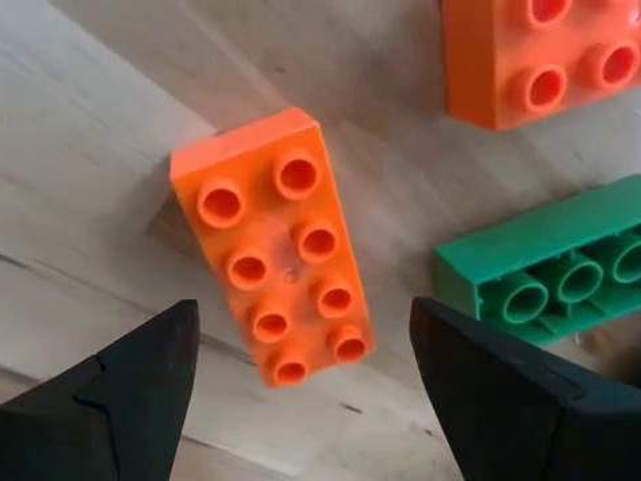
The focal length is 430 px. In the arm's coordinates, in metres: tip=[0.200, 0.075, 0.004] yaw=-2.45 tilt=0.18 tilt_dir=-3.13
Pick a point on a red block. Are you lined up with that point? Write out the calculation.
Red block: pixel (274, 247)
Spot straight below the gripper: (310, 315)
Offset right in the image ≈ -0.010 m
Offset up in the image ≈ 0.023 m
Image right, in the arm's axes = (cos(yaw), sin(yaw)) = (cos(-2.45), sin(-2.45)) = (-0.770, -0.638)
Image up, in the arm's axes = (-sin(yaw), cos(yaw)) = (0.638, -0.770)
Move = offset right × image right + offset up × image up = -0.010 × (-0.770, -0.638) + 0.023 × (0.638, -0.770) = (0.022, -0.011) m
New position = tip + move = (0.200, 0.075) + (0.022, -0.011) = (0.222, 0.064) m
Distance to move = √(0.022² + (-0.011)²) = 0.025 m
Lined up (within 0.02 m)? 0.025 ≥ 0.02, so no
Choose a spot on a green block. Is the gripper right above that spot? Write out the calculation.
Green block: pixel (568, 261)
Spot straight below the gripper: (310, 315)
Offset right in the image ≈ 0.069 m
Offset up in the image ≈ 0.011 m
Image right, in the arm's axes = (cos(yaw), sin(yaw)) = (cos(-2.45), sin(-2.45)) = (-0.770, -0.638)
Image up, in the arm's axes = (-sin(yaw), cos(yaw)) = (0.638, -0.770)
Move = offset right × image right + offset up × image up = 0.069 × (-0.770, -0.638) + 0.011 × (0.638, -0.770) = (-0.046, -0.052) m
New position = tip + move = (0.200, 0.075) + (-0.046, -0.052) = (0.154, 0.023) m
Distance to move = √((-0.046)² + (-0.052)²) = 0.069 m
Lined up (within 0.02 m)? 0.069 ≥ 0.02, so no
